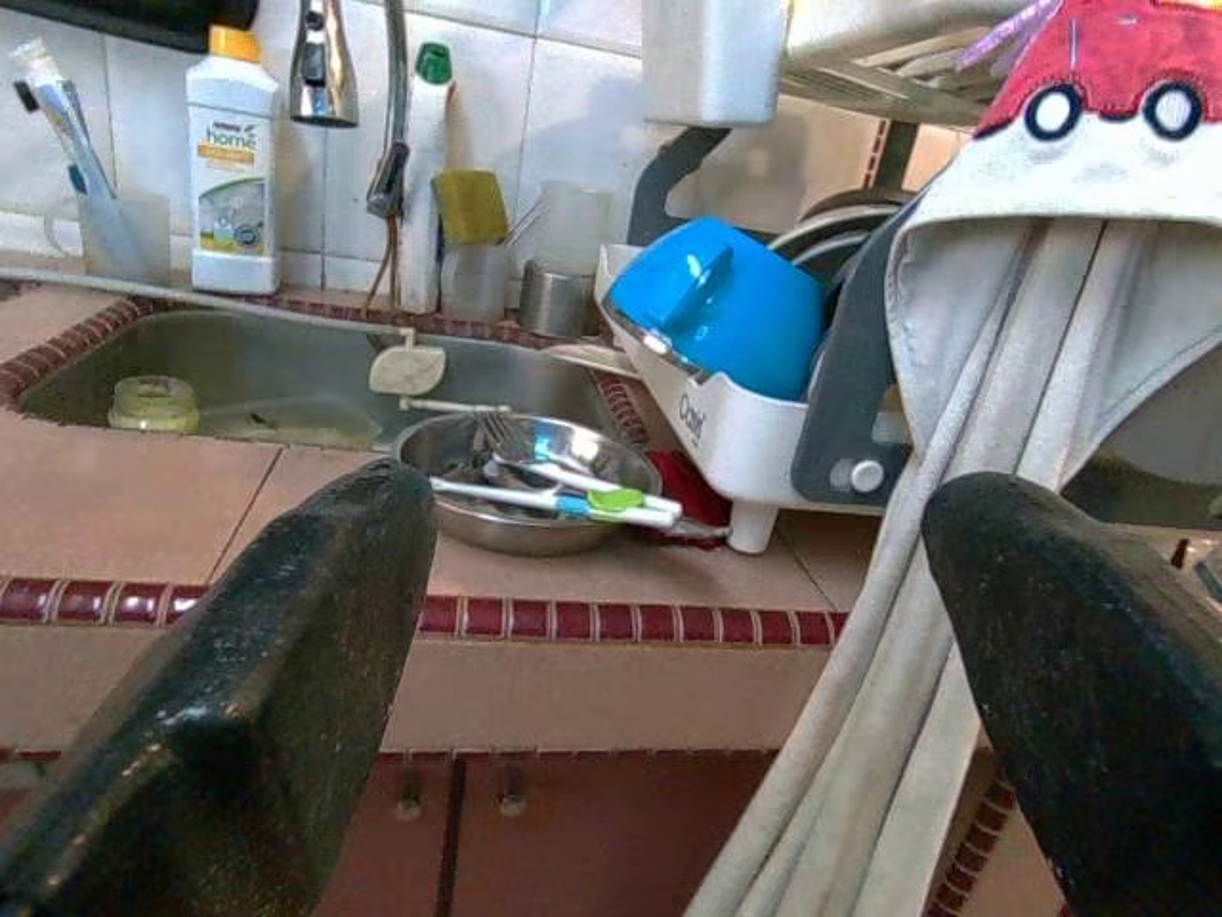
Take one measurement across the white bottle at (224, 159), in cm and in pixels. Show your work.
Real size ≈ 6.8 cm
Edges: (191, 159), (273, 159)
Size in the image = 273 − 191 = 82 px
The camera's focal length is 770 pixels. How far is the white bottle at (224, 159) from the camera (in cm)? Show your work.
Depth = focal length × real size / size in the image = 770 × 6.8 / 82 = 63.9 cm
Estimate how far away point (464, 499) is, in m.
0.388
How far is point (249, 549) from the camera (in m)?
0.073
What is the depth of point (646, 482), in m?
0.414
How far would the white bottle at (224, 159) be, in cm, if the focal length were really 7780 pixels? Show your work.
Depth = focal length × real size / size in the image = 7780 × 6.8 / 82 = 645.2 cm
